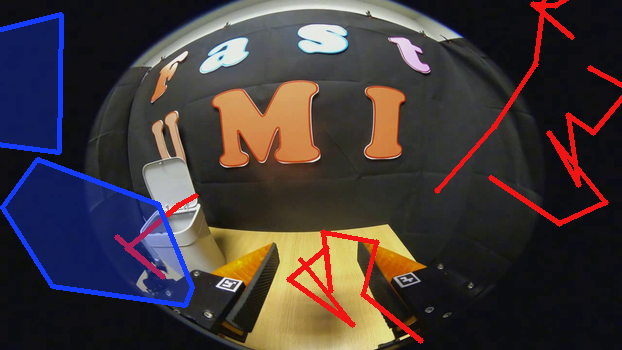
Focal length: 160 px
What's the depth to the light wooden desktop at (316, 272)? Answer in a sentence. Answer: It's about 45.1 centimeters away.
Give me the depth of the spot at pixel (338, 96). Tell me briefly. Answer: Roughly 42.1 centimeters.
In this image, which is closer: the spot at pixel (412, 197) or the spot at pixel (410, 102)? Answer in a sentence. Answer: That would be the spot at pixel (410, 102).
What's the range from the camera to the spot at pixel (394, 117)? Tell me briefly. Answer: Somewhere near 44.3 centimeters.
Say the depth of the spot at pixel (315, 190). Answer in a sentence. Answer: The camera is 57.2 centimeters from the spot at pixel (315, 190).
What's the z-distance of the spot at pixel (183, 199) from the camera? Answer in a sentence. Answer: The depth is 40.2 centimeters.
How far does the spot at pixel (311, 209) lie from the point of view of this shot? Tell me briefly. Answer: Somewhere near 61.2 centimeters.
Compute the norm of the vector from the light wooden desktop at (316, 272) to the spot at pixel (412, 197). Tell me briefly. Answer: Estimated: 53.1 centimeters.
